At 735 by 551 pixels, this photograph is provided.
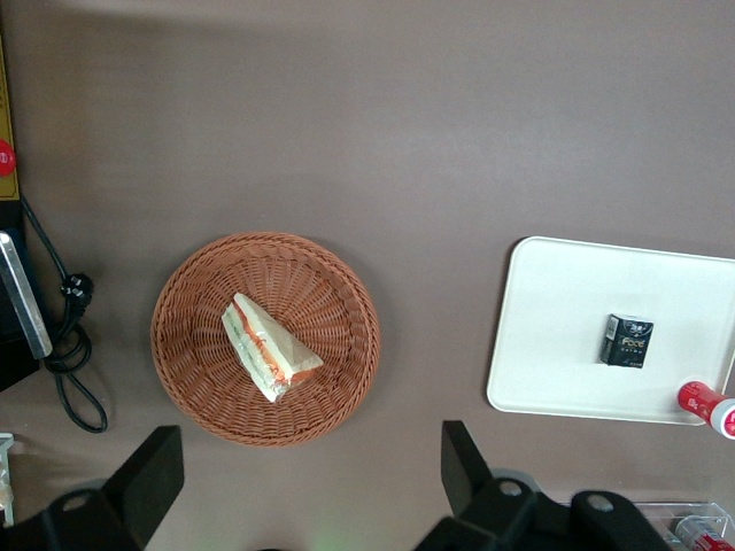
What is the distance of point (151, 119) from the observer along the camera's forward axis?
0.560 m

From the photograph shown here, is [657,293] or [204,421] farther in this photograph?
[657,293]

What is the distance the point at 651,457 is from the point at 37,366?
92.3 cm

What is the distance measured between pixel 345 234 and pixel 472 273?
188 millimetres

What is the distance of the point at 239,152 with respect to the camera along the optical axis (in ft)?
1.887

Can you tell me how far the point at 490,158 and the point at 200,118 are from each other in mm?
382

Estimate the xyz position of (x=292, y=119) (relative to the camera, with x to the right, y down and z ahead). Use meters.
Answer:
(-0.101, -0.208, 0.571)

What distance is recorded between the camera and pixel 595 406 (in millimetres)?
684

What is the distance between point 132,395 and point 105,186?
0.293 metres

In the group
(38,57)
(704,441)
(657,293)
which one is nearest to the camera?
(38,57)

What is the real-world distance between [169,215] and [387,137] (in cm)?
30.5

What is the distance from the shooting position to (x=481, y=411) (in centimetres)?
67.5

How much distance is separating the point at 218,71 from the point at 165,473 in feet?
1.793

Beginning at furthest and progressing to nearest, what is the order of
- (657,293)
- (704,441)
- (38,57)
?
(704,441), (657,293), (38,57)

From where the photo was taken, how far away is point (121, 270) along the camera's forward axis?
1.958 feet

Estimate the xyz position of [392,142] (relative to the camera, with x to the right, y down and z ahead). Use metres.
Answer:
(0.028, -0.182, 0.585)

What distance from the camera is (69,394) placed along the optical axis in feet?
2.057

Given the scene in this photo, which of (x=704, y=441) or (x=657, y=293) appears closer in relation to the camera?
(x=657, y=293)

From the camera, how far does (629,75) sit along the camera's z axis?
0.586 m

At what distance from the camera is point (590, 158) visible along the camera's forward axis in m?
0.606

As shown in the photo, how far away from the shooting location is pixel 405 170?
59.3cm

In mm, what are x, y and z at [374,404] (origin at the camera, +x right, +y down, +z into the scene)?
(7, 183, 661)

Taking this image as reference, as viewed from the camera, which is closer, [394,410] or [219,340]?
[219,340]
